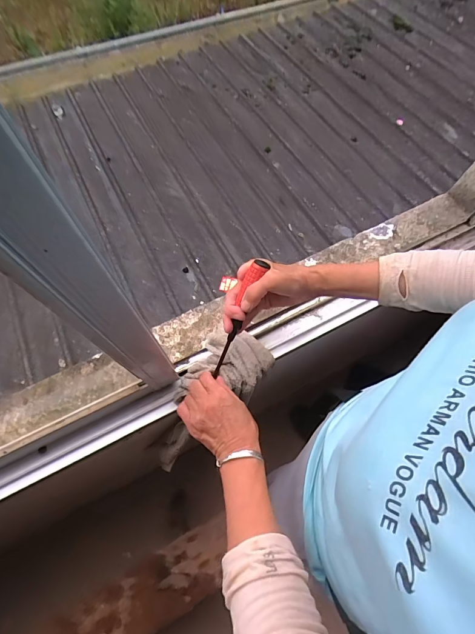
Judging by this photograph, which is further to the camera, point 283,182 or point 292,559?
point 283,182

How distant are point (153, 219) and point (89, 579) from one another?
6.139 ft

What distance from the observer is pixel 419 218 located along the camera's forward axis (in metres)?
0.67

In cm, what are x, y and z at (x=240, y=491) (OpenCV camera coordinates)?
(0.4, 19.7, 38.2)

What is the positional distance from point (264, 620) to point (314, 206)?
7.623ft

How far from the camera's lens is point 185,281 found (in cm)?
202.9

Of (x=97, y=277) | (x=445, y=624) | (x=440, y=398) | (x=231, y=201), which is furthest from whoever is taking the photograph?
(x=231, y=201)

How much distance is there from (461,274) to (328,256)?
283mm

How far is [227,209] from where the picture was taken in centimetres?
223.2

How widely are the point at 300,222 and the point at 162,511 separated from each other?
178.5 cm

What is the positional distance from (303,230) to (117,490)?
1.75 meters

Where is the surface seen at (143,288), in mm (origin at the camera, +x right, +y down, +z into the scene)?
(-556, -167, 2018)

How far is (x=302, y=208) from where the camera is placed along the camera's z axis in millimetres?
2300

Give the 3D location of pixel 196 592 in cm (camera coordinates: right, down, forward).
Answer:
(-8.9, 60.0, 74.0)

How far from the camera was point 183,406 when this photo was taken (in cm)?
45.4

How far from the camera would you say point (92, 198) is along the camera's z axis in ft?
7.51

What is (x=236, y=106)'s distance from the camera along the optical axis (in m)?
2.53

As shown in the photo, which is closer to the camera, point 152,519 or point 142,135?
point 152,519

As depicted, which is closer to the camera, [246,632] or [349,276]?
[246,632]

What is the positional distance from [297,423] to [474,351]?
1.25 m

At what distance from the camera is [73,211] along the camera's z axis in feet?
6.99

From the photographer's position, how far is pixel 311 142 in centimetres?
244.0

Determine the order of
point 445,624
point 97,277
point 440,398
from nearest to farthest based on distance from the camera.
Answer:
1. point 445,624
2. point 440,398
3. point 97,277
